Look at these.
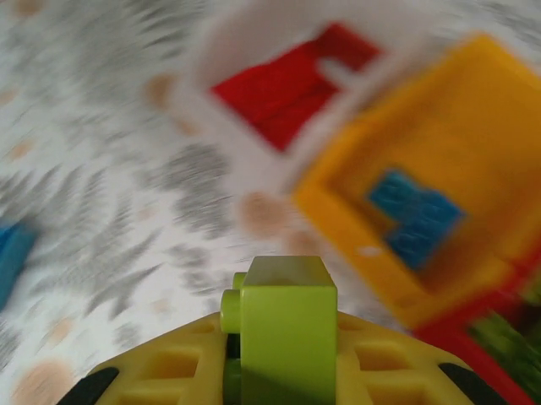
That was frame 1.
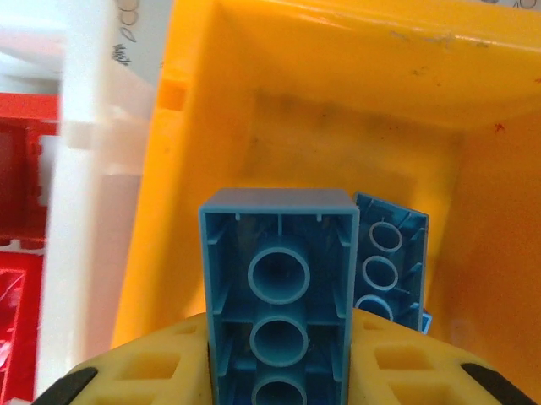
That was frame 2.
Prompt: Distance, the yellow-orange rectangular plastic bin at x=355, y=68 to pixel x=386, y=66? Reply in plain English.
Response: distance from the yellow-orange rectangular plastic bin at x=355, y=68 to pixel x=386, y=66 is roughly 1.0 cm

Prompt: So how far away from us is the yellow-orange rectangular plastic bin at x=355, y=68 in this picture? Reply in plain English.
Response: The camera is separated from the yellow-orange rectangular plastic bin at x=355, y=68 by 10.0 cm.

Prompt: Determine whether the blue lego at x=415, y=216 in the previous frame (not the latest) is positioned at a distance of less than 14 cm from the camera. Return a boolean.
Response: false

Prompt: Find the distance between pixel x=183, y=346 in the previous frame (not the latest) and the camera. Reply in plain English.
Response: Seen from the camera, pixel x=183, y=346 in the previous frame (not the latest) lies at a depth of 7.0 cm.

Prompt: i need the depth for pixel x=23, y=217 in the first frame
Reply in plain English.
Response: Pixel x=23, y=217 in the first frame is at a depth of 25.7 cm.

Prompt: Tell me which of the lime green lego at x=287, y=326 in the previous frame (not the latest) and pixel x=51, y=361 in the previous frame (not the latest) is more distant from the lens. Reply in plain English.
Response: Checking the lime green lego at x=287, y=326 in the previous frame (not the latest) against pixel x=51, y=361 in the previous frame (not the latest), the farther from the camera turns out to be pixel x=51, y=361 in the previous frame (not the latest).

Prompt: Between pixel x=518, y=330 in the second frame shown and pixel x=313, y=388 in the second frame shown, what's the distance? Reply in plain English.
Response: Going straight from pixel x=518, y=330 in the second frame shown to pixel x=313, y=388 in the second frame shown covers 7.3 cm.

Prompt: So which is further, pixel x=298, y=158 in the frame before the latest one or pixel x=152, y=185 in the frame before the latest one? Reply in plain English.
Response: Seen from the camera, of pixel x=298, y=158 in the frame before the latest one and pixel x=152, y=185 in the frame before the latest one the further one is pixel x=152, y=185 in the frame before the latest one.

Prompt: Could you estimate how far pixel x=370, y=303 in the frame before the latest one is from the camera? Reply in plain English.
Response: The picture puts pixel x=370, y=303 in the frame before the latest one at a depth of 24.6 cm.

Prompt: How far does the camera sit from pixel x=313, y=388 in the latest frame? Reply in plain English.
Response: Pixel x=313, y=388 in the latest frame sits 7.7 cm from the camera.

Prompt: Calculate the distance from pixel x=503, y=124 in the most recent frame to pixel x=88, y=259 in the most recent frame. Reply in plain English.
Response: Measured point to point, pixel x=503, y=124 in the most recent frame and pixel x=88, y=259 in the most recent frame are 14.4 cm apart.

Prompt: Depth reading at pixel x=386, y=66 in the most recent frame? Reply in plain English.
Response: As far as I can tell, pixel x=386, y=66 in the most recent frame is 9.4 cm from the camera.

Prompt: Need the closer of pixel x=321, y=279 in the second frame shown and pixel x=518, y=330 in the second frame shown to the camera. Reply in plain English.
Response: In the depth comparison of pixel x=321, y=279 in the second frame shown and pixel x=518, y=330 in the second frame shown, the closer one is pixel x=321, y=279 in the second frame shown.

